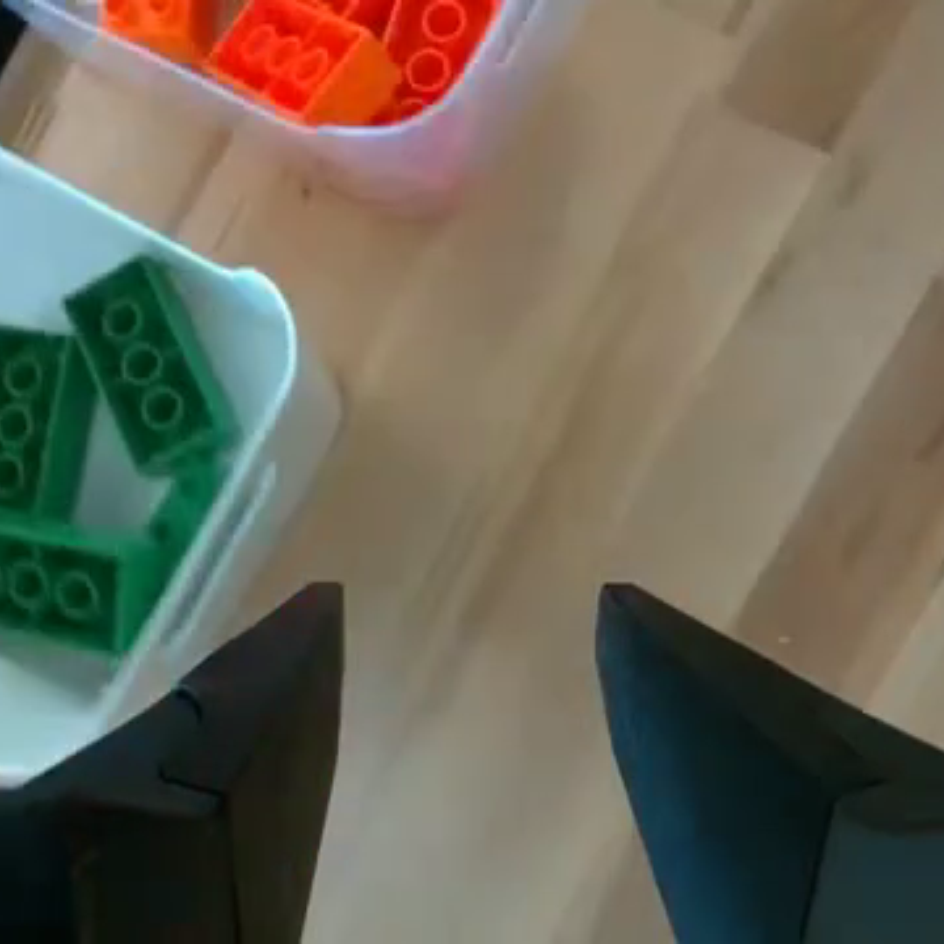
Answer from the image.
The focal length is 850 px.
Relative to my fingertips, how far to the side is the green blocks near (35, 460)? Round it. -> Roughly 13 centimetres to the left.
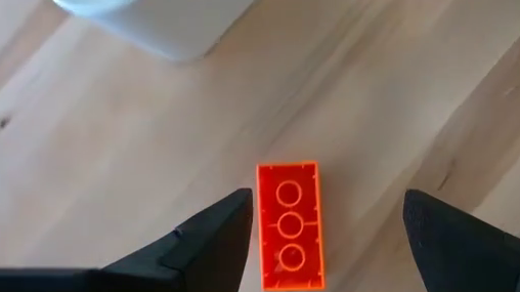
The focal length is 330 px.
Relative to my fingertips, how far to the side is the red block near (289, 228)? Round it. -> Roughly 2 centimetres to the left.
